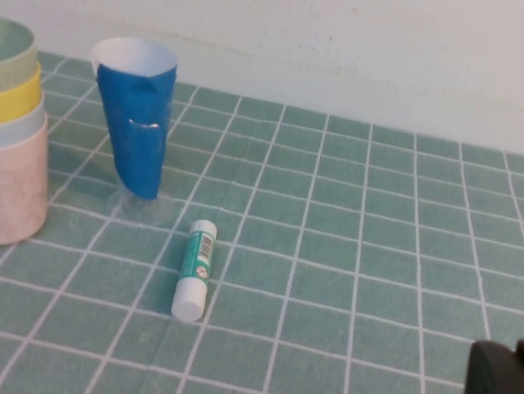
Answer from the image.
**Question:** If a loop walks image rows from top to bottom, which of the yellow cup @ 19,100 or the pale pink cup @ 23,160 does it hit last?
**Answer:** the pale pink cup

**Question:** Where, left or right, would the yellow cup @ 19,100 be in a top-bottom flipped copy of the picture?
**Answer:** left

